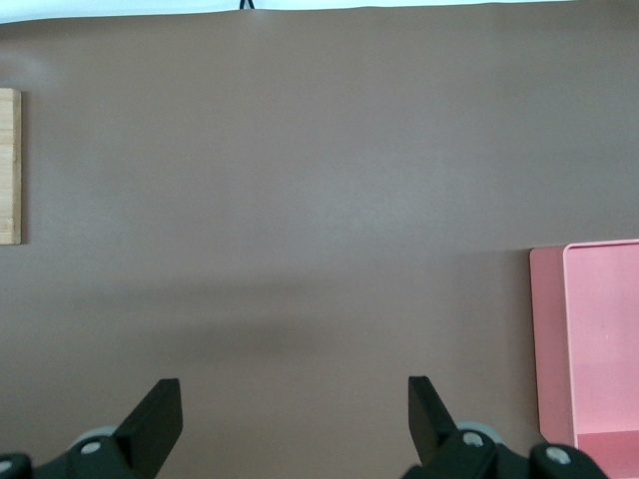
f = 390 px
What is the distance between the camera and point (349, 24)? -> 60.4 cm
please estimate depth for point (119, 288) -> 60.6 cm
What's the distance to point (364, 149) from the camera position? -> 60.6 cm
Give me the depth of point (34, 96). -> 60.4 cm
Could you check if point (262, 367) is closer to the camera than 30 cm? (yes/no) -> no
